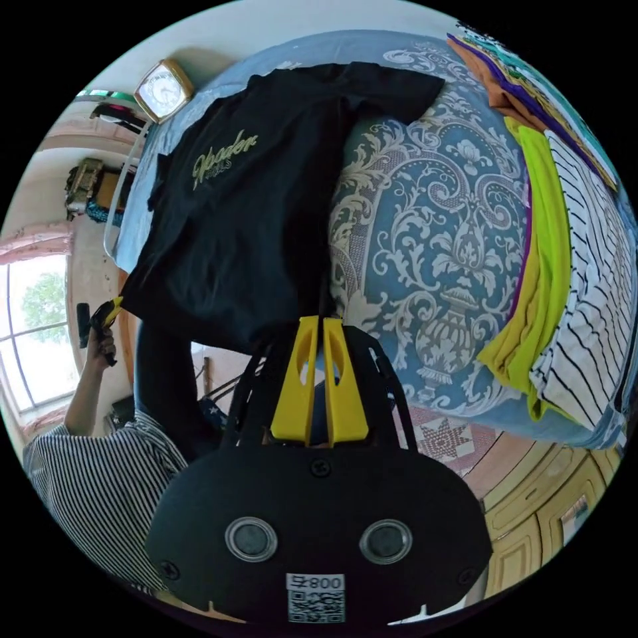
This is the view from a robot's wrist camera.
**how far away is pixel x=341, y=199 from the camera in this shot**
9.3in

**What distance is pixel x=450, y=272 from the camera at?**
7.8in

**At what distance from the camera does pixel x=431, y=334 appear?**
8.4in

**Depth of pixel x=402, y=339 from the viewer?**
8.9in

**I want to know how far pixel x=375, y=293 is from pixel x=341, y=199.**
5.8in

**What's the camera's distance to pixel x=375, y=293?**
9.2in

